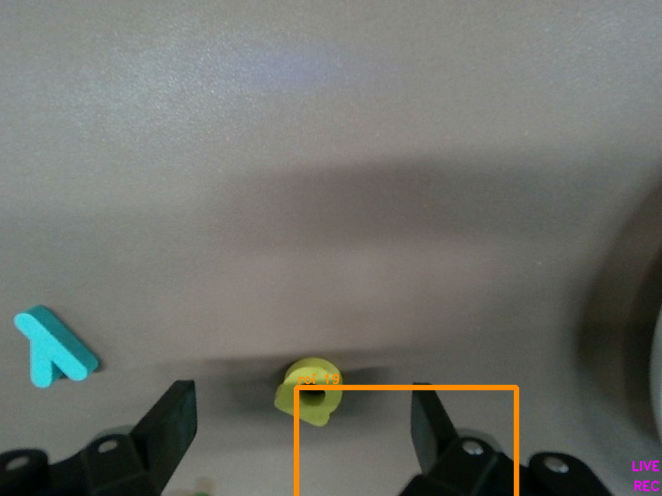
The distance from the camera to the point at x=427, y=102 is 5.5 in.
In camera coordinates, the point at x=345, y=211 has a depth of 5.9 in.
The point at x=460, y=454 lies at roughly 4.1 in from the camera.
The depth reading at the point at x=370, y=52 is 5.4 in.
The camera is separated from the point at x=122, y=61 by 5.4 in.
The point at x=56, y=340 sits 6.1 in from the camera.
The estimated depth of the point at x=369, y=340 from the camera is 6.4 in.
